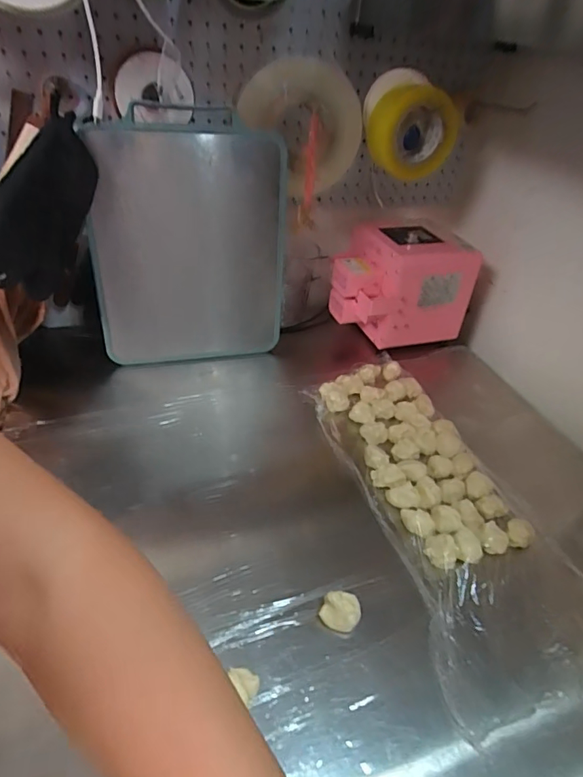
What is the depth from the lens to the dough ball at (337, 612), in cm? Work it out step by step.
Edges: (317, 614), (361, 614)
Real size parallel to the image plane ≈ 4.4 cm
Size in pixels = 361 − 317 = 44 px
Focal length ≈ 490 px
Depth = focal length × real size / size in pixels = 490 × 4.4 / 44 = 49.0 cm
